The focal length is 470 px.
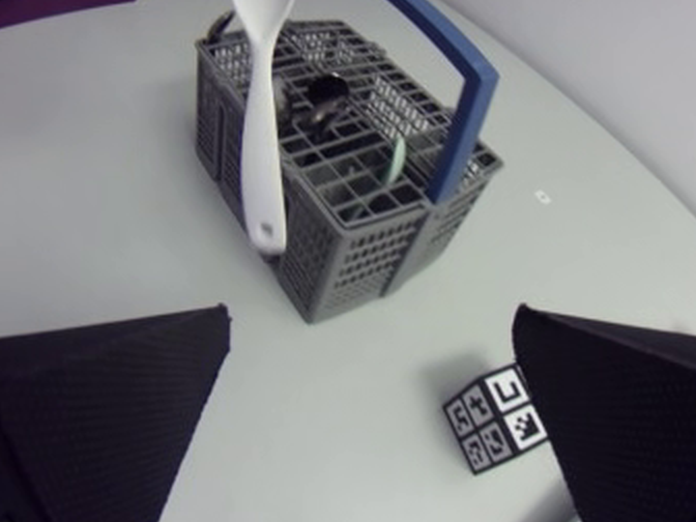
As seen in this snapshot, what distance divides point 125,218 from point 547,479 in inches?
15.55

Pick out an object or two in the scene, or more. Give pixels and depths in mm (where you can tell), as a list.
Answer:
- basket (357,243): 272 mm
- white spoon (262,98)

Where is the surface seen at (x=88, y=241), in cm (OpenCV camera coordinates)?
(-21.1, -1.0, 34.2)

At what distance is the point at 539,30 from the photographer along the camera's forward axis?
680 millimetres

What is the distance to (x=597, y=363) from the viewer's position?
6.9cm

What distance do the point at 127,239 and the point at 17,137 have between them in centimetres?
18.8

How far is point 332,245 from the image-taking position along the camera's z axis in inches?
10.77

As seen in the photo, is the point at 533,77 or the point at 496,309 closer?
the point at 496,309

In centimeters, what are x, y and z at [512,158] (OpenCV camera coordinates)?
(19.8, -12.1, 53.4)

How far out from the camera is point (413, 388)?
338 millimetres

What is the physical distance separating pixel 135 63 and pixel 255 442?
0.444m

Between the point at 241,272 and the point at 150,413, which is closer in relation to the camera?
the point at 150,413

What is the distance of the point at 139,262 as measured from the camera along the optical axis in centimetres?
34.5

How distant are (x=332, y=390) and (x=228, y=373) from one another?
0.072 m

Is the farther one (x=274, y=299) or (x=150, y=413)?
(x=274, y=299)

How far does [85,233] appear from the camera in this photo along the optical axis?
346mm

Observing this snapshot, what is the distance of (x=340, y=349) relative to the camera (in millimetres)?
344

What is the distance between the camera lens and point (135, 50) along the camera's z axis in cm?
49.9
